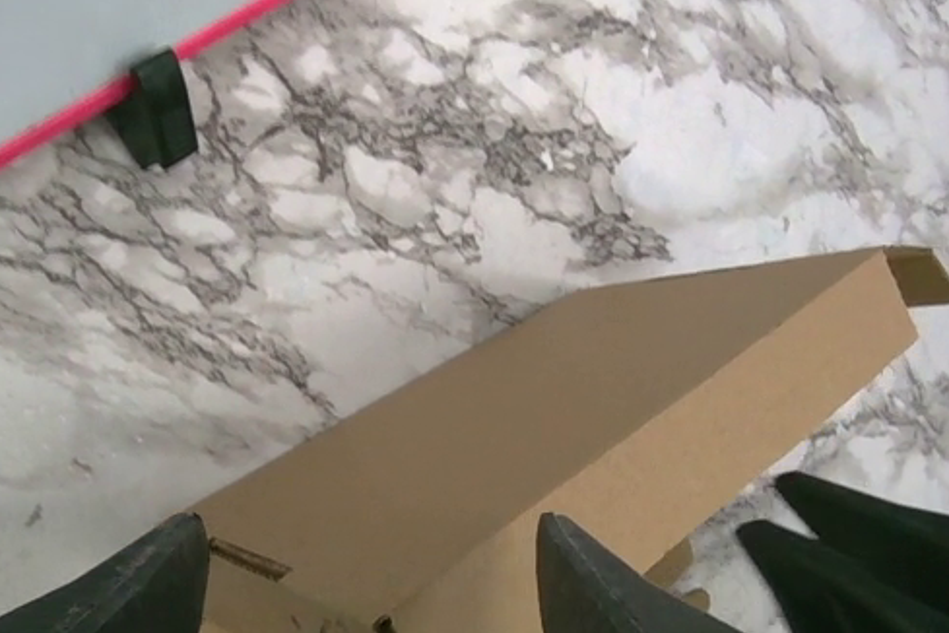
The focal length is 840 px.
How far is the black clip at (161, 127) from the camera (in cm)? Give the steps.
Real size ≈ 2.7 cm
Endpoints: (132, 69), (178, 161)
Size in the image = √((178 - 132)² + (161 - 69)²) = 103 px
Distance = focal length · real size / size in the image = 840 · 2.7 / 103 = 22.0 cm
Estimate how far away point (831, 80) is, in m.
0.481
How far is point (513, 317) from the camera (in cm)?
34.5
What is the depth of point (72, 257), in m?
0.242
